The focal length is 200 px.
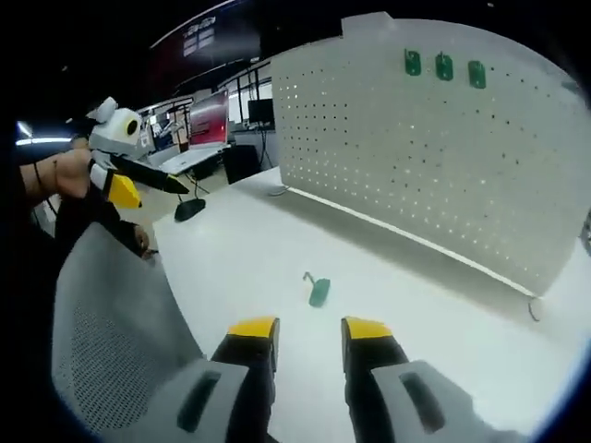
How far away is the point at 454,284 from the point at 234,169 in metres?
2.816

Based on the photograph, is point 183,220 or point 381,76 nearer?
point 381,76

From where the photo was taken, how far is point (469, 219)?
23.6 centimetres

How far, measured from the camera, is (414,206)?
30.7 centimetres

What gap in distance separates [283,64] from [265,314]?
0.504 meters

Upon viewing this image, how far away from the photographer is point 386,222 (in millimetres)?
366

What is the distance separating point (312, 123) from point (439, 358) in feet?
1.517

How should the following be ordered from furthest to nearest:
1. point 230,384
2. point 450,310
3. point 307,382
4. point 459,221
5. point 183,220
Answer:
1. point 183,220
2. point 459,221
3. point 450,310
4. point 307,382
5. point 230,384

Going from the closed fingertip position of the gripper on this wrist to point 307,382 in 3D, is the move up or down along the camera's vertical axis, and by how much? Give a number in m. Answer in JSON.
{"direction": "down", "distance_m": 0.107}

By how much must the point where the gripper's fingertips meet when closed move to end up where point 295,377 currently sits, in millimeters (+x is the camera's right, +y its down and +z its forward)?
(-23, 104, 35)

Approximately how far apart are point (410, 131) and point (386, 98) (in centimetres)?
6.7

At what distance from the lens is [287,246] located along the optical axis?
1.133 ft

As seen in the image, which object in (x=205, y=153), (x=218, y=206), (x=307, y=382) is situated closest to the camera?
(x=307, y=382)

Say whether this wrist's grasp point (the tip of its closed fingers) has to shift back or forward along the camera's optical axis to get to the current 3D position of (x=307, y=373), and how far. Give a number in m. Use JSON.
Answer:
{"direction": "forward", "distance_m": 0.038}

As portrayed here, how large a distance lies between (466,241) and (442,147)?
0.163 m

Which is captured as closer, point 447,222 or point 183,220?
point 447,222

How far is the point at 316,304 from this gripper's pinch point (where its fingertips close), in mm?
122

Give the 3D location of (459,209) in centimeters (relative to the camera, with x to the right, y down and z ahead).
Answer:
(24.6, -2.8, 24.4)

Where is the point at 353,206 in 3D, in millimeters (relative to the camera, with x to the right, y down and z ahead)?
(99, -44, 410)

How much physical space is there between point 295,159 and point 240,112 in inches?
234.86

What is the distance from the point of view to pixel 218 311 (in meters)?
0.233

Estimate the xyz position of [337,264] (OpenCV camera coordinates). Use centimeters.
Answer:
(4.8, 5.9, 30.3)

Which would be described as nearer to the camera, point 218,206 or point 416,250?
point 416,250

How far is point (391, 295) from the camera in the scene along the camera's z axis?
243 millimetres

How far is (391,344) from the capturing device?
69 mm

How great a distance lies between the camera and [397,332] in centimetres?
19.5

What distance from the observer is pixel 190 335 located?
198mm
